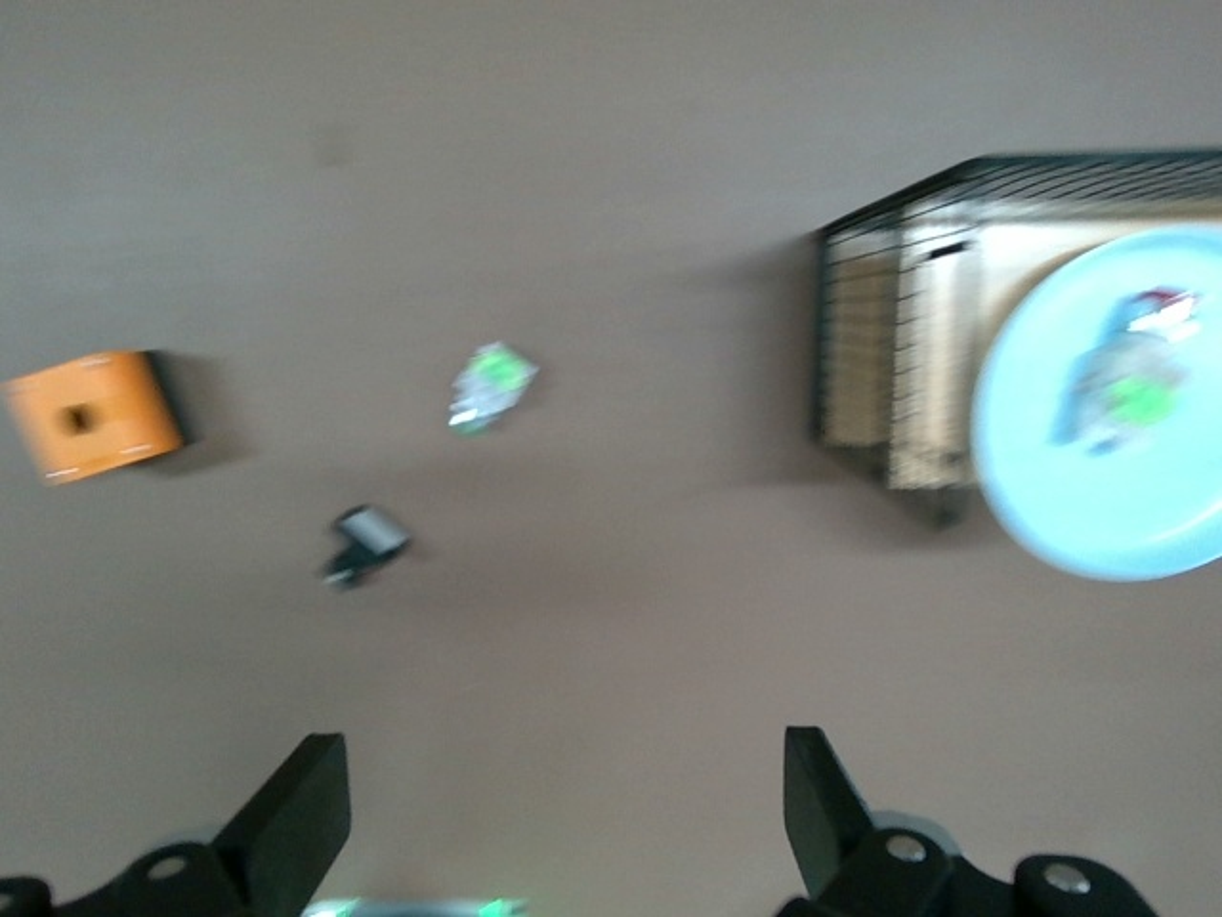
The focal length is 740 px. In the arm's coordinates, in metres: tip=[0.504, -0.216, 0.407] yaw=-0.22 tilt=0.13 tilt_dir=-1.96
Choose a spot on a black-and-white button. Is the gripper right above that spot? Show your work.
Black-and-white button: pixel (365, 543)
Where the gripper would land: (615, 432)
Gap right in the image: about -0.191 m
Gap up in the image: about -0.077 m
Image right, in the arm's axes = (cos(yaw), sin(yaw)) = (cos(-0.22), sin(-0.22)) = (0.976, -0.218)
Image up, in the arm's axes = (-sin(yaw), cos(yaw)) = (0.218, 0.976)
Move = gap right * image right + gap up * image up = -0.191 * (0.976, -0.218) + (-0.077) * (0.218, 0.976) = (-0.203, -0.034) m
New position = tip + move = (0.504, -0.216) + (-0.203, -0.034) = (0.301, -0.250) m
Distance to move = sqrt((-0.203)^2 + (-0.034)^2) = 0.206 m
Lined up (within 0.02 m)? 0.206 >= 0.02, so no
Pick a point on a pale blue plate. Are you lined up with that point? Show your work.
Pale blue plate: pixel (1072, 501)
Where the gripper would land: (615, 432)
Gap right in the image: about 0.261 m
Gap up in the image: about -0.016 m
Image right, in the arm's axes = (cos(yaw), sin(yaw)) = (cos(-0.22), sin(-0.22)) = (0.976, -0.218)
Image up, in the arm's axes = (-sin(yaw), cos(yaw)) = (0.218, 0.976)
Move = gap right * image right + gap up * image up = 0.261 * (0.976, -0.218) + (-0.016) * (0.218, 0.976) = (0.251, -0.073) m
New position = tip + move = (0.504, -0.216) + (0.251, -0.073) = (0.755, -0.289) m
Distance to move = sqrt(0.251^2 + (-0.073)^2) = 0.261 m
Lined up (within 0.02 m)? 0.261 >= 0.02, so no
